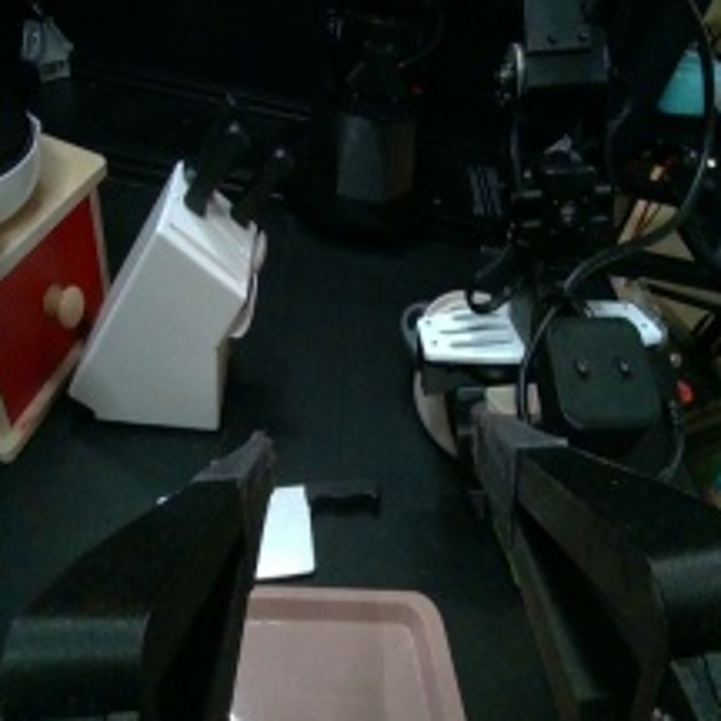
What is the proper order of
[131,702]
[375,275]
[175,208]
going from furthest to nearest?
[375,275], [175,208], [131,702]

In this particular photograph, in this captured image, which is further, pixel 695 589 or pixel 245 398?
pixel 245 398

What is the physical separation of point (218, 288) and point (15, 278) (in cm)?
13.9

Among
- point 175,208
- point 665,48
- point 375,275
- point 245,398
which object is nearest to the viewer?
point 175,208

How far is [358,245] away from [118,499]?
0.35 meters

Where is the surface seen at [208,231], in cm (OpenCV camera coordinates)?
(-10.6, -6.8, 36.8)

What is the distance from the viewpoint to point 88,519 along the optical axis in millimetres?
379

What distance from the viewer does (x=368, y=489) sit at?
42.4 centimetres

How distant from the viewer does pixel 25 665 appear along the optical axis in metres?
0.07

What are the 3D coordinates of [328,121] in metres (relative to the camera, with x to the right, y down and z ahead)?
(-0.038, -0.213, 0.623)

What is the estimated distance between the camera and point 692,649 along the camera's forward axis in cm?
7.1

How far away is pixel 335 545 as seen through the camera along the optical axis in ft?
1.31

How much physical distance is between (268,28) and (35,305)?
49.2 centimetres

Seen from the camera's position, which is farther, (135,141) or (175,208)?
(135,141)

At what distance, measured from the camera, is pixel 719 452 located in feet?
3.19

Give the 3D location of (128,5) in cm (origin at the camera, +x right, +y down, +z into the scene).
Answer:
(-32.4, -37.3, 72.9)

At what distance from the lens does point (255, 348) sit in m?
0.50

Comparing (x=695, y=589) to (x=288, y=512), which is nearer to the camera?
(x=695, y=589)

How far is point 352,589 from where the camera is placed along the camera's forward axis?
15.04 inches

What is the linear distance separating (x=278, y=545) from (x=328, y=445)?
0.09 m

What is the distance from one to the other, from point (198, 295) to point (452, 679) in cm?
25.9

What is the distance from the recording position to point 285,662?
1.122 feet

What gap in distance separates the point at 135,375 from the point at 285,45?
1.634ft
